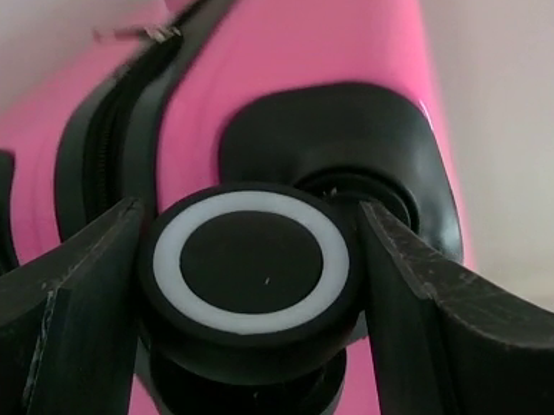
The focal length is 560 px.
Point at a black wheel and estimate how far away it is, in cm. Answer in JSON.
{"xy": [251, 262], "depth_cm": 12.6}
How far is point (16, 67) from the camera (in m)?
0.336
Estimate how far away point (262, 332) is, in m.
0.111
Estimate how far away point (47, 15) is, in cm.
37.6
